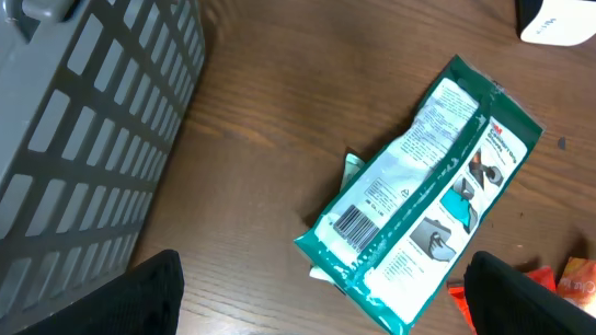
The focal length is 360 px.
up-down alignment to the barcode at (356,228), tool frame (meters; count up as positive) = -0.148
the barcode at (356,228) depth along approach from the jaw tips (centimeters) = 19.8
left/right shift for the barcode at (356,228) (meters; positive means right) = 0.033
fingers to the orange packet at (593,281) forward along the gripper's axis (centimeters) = 18.4
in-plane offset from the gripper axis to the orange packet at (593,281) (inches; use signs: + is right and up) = 10.6, -8.0
